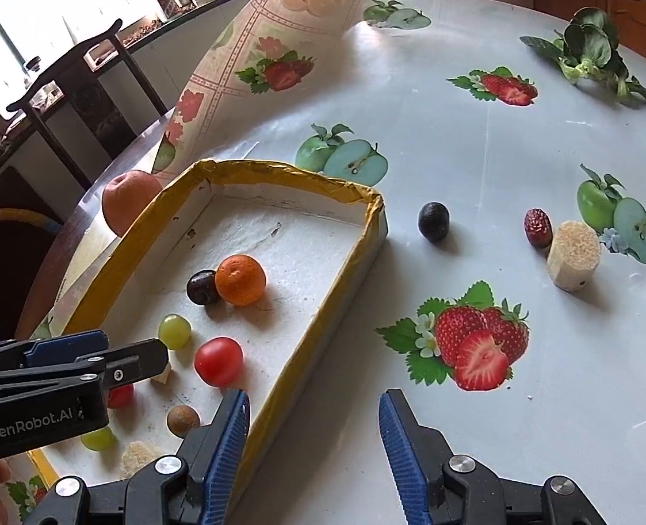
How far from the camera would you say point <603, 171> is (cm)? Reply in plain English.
From the viewpoint of this photo, point <603, 171> is 23.1 centimetres away.
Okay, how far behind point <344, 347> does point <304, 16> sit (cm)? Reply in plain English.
The front-to-back separation from point <344, 347> back to point <304, 16> is 18.0 centimetres.
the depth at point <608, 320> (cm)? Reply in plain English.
The range from the camera to point <608, 320> is 17.7 centimetres.
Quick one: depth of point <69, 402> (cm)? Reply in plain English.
In camera coordinates, point <69, 402> has a depth of 8.7 centimetres.
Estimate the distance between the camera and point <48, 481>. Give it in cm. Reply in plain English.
Judging by eye, point <48, 481> is 15.3 centimetres from the camera.
